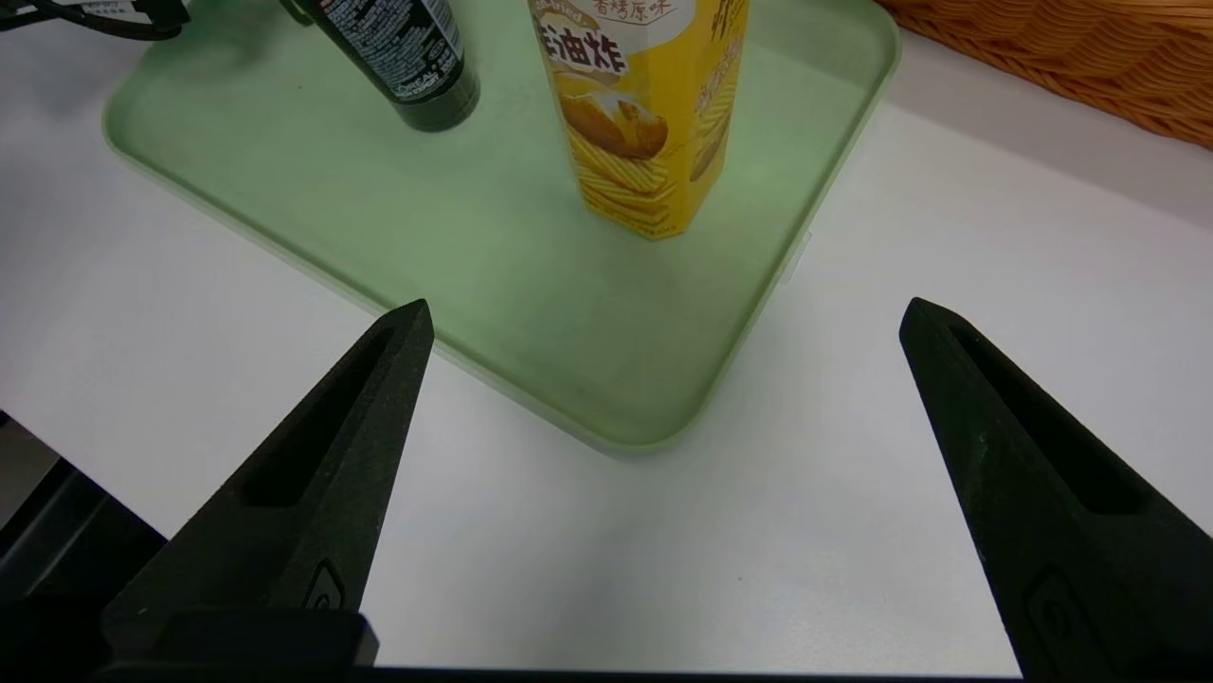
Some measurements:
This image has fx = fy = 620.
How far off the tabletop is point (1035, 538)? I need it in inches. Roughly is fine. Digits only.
8
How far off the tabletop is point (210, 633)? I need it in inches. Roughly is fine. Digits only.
9
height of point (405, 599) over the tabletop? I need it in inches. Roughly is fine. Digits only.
0
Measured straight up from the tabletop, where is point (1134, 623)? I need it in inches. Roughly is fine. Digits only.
8
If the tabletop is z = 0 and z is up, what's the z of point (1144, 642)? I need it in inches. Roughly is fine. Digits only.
8
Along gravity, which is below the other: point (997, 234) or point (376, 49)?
point (997, 234)
